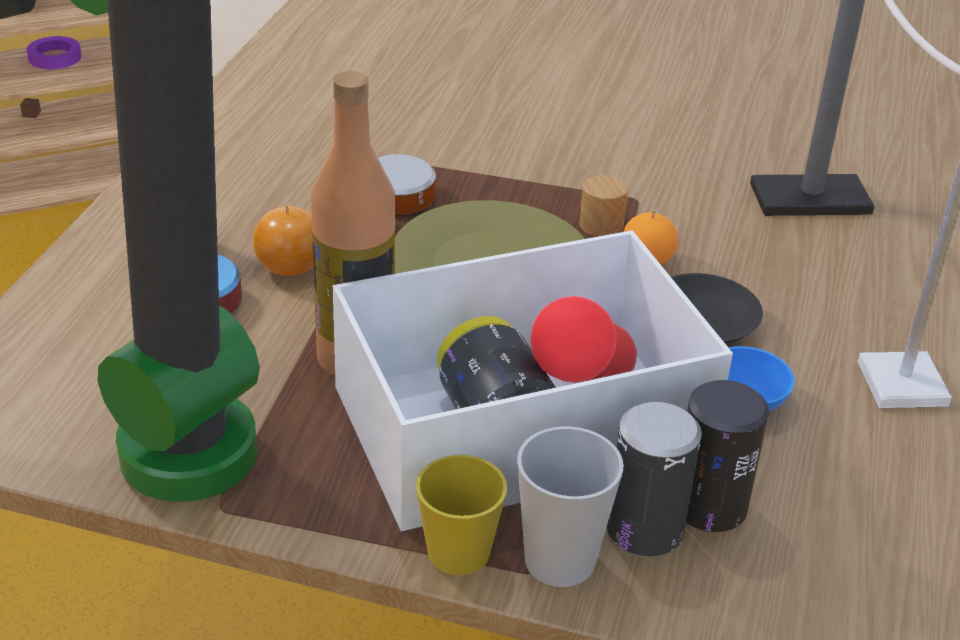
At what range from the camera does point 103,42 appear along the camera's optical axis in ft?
10.531

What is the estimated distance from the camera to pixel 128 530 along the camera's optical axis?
3.951 ft

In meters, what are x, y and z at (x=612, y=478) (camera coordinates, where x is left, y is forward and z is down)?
(-0.106, 1.126, 0.127)

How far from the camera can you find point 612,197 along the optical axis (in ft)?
5.039

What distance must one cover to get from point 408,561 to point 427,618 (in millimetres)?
1140

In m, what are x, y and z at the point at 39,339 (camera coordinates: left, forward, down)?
(0.434, 1.385, 0.019)

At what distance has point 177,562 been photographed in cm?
235.0

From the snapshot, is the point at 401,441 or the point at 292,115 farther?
the point at 292,115

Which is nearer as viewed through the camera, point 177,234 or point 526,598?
point 177,234

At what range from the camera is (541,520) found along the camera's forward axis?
1.103 meters

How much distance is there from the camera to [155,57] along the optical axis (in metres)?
0.967

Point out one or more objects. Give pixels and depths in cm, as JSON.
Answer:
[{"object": "bottle", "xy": [349, 210], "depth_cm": 124.0}, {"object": "cup", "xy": [562, 520], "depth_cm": 109.3}]

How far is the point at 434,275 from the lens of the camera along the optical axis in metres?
1.299

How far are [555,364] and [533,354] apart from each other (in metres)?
0.032

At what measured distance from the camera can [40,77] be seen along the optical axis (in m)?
3.066

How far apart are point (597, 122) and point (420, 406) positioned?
1.966 feet

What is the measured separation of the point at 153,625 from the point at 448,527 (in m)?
1.273

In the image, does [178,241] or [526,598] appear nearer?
[178,241]
